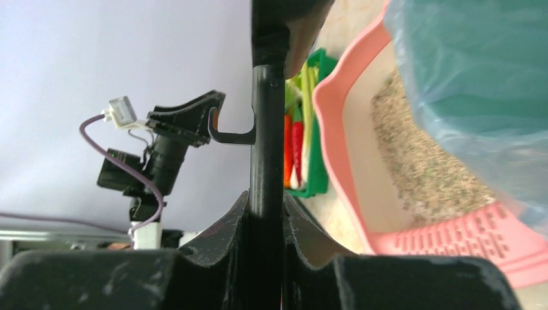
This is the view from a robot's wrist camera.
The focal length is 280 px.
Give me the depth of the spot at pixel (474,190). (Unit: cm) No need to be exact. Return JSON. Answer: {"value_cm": 36}
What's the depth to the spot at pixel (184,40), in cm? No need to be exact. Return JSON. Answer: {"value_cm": 77}
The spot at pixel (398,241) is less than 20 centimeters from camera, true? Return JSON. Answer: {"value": false}
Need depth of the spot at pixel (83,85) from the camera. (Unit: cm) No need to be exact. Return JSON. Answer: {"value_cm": 73}
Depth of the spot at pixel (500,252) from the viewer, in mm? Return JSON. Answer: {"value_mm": 254}
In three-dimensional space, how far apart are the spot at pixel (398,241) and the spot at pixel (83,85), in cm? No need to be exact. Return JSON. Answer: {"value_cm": 81}
